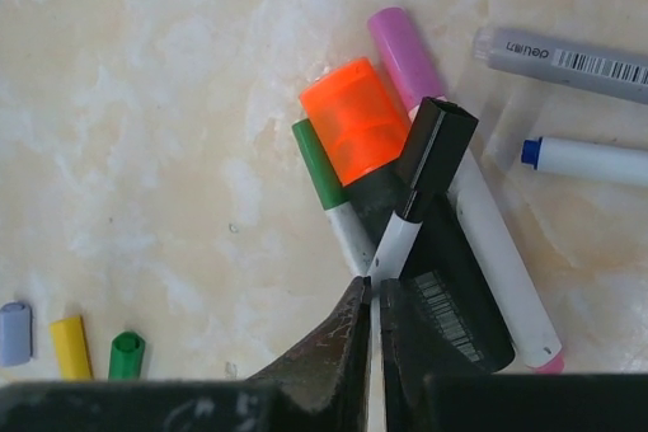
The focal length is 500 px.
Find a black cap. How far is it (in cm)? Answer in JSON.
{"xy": [437, 141], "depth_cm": 13.0}
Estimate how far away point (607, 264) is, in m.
0.15
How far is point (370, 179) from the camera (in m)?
0.15
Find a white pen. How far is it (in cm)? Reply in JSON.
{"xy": [404, 55], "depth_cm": 14.6}
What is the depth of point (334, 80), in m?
0.15
